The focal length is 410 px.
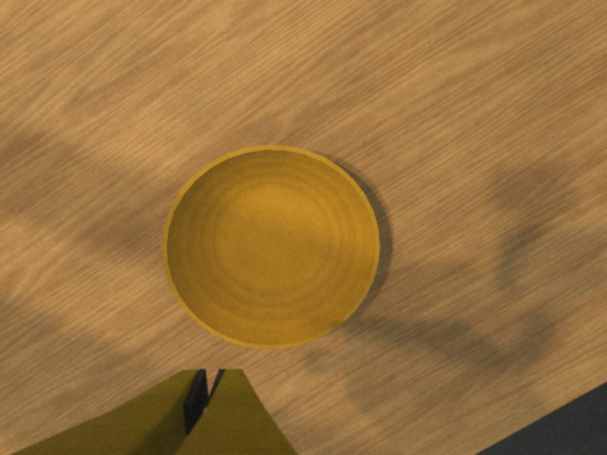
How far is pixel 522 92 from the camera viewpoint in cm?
28.7

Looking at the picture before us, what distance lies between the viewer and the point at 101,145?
0.273 m

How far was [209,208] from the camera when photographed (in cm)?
27.9

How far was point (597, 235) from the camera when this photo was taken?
1.064 feet

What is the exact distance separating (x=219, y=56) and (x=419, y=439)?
35.2cm

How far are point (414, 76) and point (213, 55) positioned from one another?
13.3 cm

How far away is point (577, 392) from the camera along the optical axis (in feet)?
1.209

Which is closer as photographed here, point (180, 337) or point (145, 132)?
point (145, 132)

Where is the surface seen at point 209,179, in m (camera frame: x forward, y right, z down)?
(0.261, -0.059, -0.030)

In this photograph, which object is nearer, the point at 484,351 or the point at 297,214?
the point at 297,214

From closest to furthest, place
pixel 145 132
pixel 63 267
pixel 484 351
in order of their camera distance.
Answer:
pixel 145 132 < pixel 63 267 < pixel 484 351

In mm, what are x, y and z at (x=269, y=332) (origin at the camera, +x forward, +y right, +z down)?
(296, -24, 75)

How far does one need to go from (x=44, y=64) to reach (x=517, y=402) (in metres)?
0.446

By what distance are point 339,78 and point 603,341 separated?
1.036ft

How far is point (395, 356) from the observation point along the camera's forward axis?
341 mm

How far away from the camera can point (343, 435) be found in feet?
1.180

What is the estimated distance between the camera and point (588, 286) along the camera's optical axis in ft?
1.107
